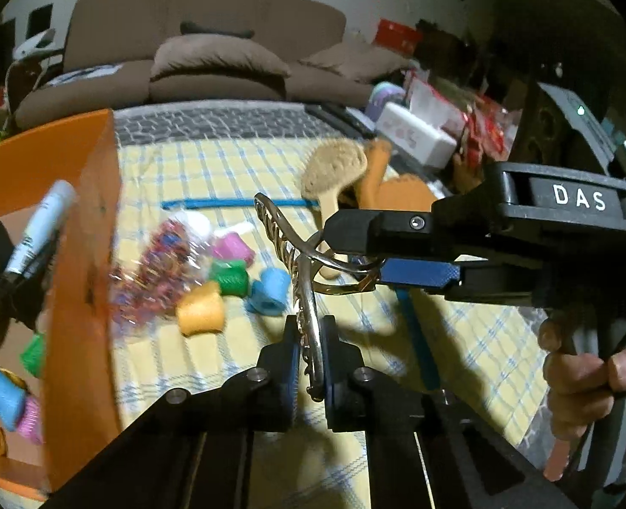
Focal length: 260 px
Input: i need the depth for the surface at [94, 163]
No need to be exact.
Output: 13 cm from the camera.
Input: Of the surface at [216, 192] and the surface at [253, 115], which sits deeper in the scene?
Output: The surface at [253, 115] is more distant.
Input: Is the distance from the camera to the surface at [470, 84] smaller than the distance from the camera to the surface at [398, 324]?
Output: no
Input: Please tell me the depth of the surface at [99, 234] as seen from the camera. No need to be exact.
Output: I'd say 14 cm.
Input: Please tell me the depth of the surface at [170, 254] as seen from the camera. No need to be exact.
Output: It's about 16 cm away.
